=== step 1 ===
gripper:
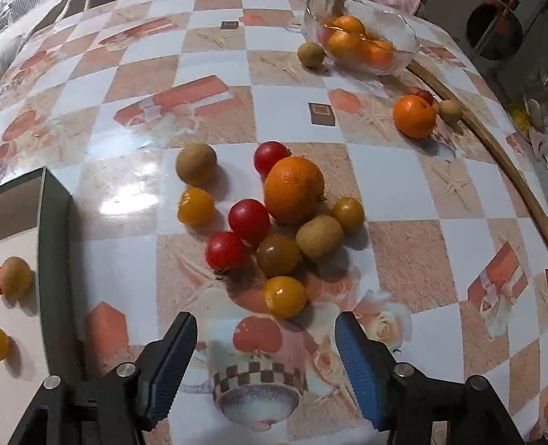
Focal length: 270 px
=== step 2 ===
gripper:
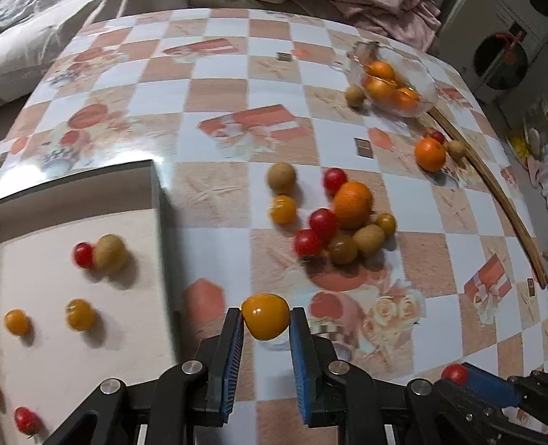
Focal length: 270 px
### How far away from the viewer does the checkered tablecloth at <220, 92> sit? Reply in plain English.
Relative to the camera, the checkered tablecloth at <220, 92> sits at a depth of 0.270 m.

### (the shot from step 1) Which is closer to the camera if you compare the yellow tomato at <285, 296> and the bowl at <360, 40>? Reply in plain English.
In the comparison between the yellow tomato at <285, 296> and the bowl at <360, 40>, the closer to the camera is the yellow tomato.

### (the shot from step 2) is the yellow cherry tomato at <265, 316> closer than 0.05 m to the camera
No.

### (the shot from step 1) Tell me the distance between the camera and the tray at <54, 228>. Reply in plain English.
The distance between the lens and the tray at <54, 228> is 0.124 m.

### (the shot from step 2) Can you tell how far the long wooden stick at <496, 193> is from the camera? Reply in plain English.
The estimated depth of the long wooden stick at <496, 193> from the camera is 0.280 m.

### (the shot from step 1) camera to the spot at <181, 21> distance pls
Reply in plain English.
Measured from the camera, the spot at <181, 21> is 0.253 m away.

